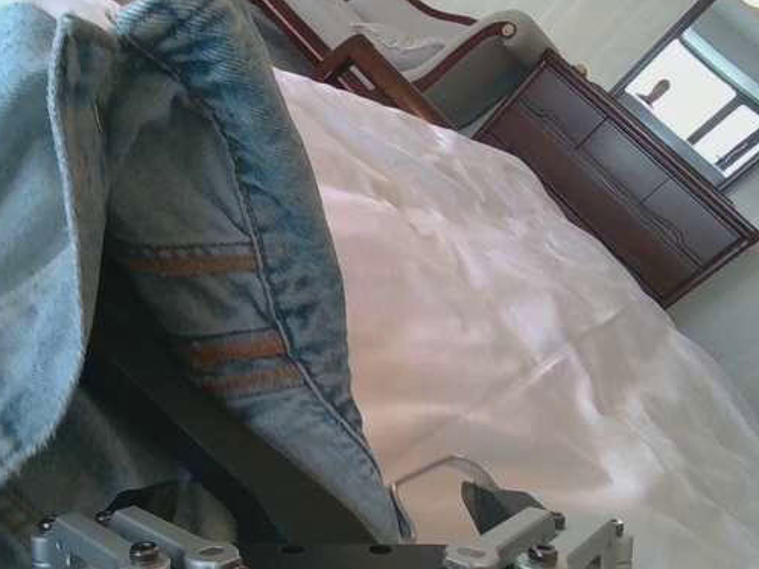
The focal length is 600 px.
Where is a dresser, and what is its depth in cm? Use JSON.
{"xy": [619, 183], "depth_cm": 245.3}
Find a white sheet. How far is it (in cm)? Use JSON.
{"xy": [510, 350], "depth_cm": 47.9}
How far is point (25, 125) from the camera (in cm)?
17.0
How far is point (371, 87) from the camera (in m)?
1.547
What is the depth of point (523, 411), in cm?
42.5
